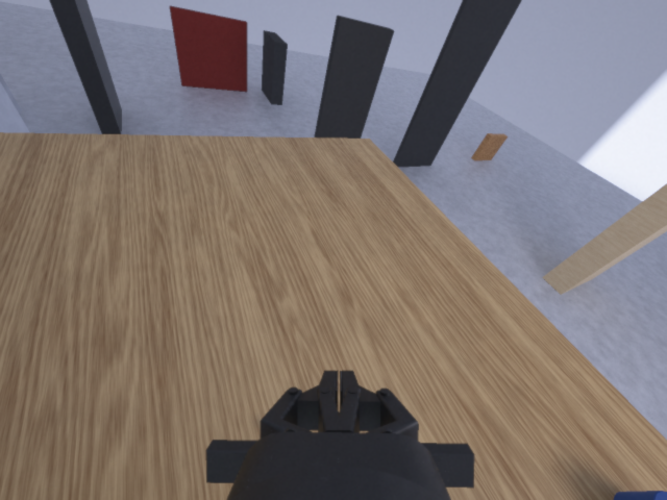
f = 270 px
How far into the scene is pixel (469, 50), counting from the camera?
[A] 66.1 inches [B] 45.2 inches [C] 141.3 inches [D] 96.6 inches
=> A
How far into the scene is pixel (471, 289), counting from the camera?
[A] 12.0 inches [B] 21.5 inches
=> B
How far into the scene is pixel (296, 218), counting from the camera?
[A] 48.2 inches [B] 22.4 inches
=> B
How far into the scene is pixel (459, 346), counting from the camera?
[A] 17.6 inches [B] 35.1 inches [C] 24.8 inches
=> A
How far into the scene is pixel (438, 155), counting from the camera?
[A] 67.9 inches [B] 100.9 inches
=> B
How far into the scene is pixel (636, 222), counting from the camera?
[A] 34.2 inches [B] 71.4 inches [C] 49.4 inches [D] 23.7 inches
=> C
